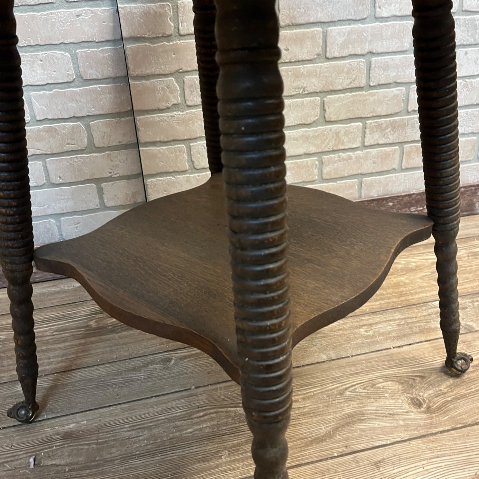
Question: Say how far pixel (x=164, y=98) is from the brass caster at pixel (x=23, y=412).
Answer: About 0.545 metres apart.

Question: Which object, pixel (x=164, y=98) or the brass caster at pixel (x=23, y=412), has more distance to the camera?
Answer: Pixel (x=164, y=98) is more distant.

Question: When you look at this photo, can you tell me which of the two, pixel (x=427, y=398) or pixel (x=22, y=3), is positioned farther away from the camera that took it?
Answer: pixel (x=22, y=3)

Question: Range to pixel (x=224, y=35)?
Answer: Roughly 0.633 metres from the viewpoint.

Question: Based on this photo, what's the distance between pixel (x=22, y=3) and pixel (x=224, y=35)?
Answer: My estimate is 0.607 metres.

